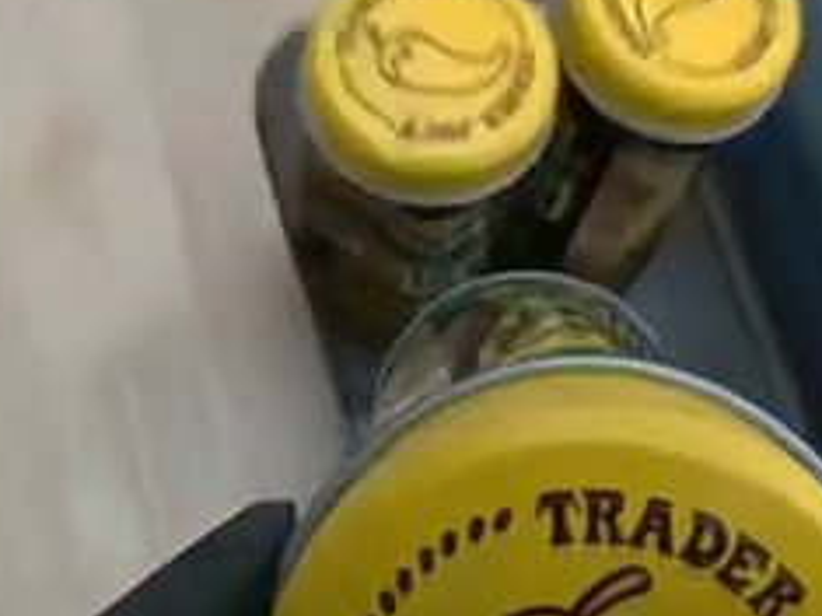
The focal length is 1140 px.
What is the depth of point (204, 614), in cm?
8.1
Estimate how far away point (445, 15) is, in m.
0.213
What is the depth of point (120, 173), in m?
0.316
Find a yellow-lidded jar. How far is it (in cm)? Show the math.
Pixel: (431, 68)
Endpoints: (309, 148), (540, 148)
Size in the image = 540 - 309 = 231 px
Actual size ≈ 4.3 cm
Depth = focal length × actual size / size in the image = 1140 × 4.3 / 231 = 21.2 cm
